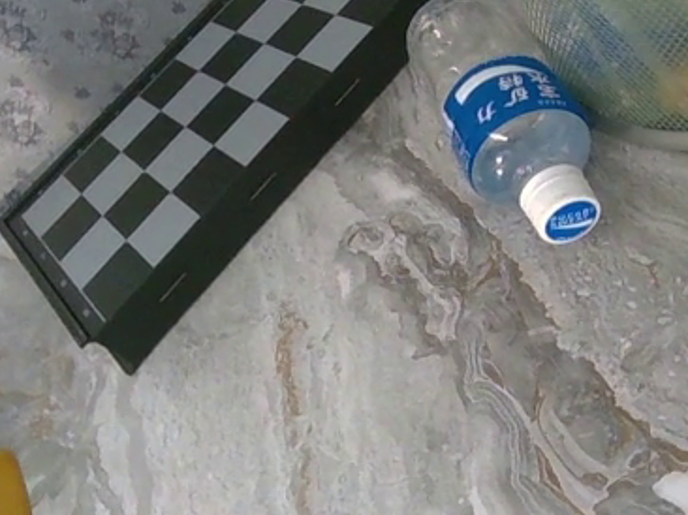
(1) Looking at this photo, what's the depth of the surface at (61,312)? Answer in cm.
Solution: ~45.0 centimeters
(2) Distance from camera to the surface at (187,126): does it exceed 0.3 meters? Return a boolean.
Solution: true
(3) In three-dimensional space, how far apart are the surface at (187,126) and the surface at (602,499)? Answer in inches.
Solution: ~13.5 inches
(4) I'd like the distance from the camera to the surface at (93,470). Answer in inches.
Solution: ~16.9 inches
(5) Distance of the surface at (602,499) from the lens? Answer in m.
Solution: ~0.286 meters
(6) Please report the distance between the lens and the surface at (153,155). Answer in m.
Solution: ~0.495 meters
